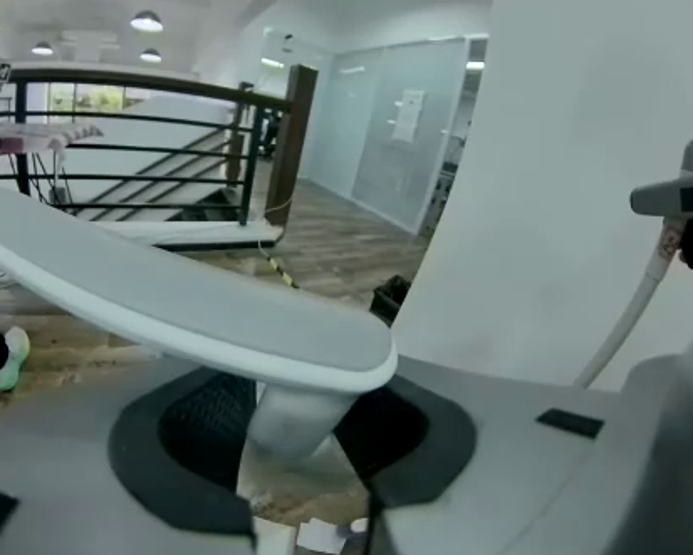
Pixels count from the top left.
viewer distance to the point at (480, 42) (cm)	195
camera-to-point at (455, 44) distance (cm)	210
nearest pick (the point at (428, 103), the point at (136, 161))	point at (136, 161)
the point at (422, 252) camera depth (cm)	261
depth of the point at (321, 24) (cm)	285
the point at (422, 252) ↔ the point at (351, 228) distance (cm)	75
